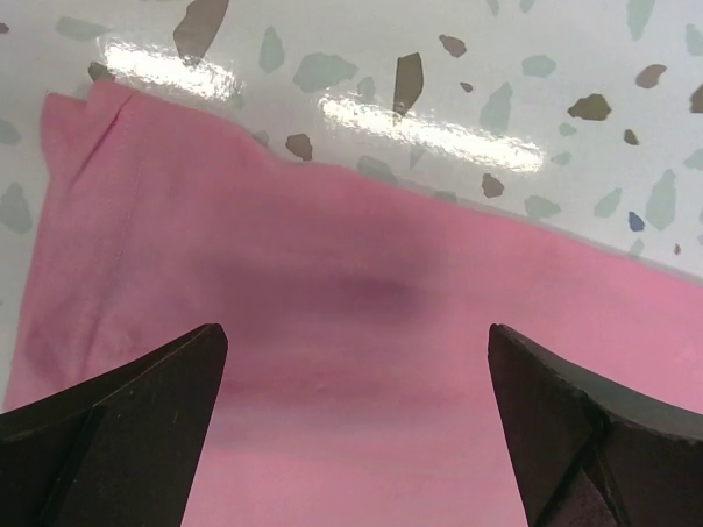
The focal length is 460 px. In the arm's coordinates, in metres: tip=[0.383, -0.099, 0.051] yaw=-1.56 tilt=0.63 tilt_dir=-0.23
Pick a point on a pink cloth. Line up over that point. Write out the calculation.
Pink cloth: at (355, 290)
Spot straight below the gripper: (342, 297)
Offset right in the image ≈ 0.006 m
Offset up in the image ≈ 0.003 m
Image right, in the arm's axes = (cos(yaw), sin(yaw)) = (cos(-1.56), sin(-1.56)) = (0.011, -1.000)
Image up, in the arm's axes = (-sin(yaw), cos(yaw)) = (1.000, 0.011)
Move = offset right * image right + offset up * image up = 0.006 * (0.011, -1.000) + 0.003 * (1.000, 0.011) = (0.003, -0.006) m
Goal = tip + move = (0.383, -0.099) + (0.003, -0.006) = (0.386, -0.105) m
Distance to move = sqrt(0.003^2 + (-0.006)^2) = 0.007 m
Lined up before the move (within 0.02 m)? 0.007 < 0.02, so yes
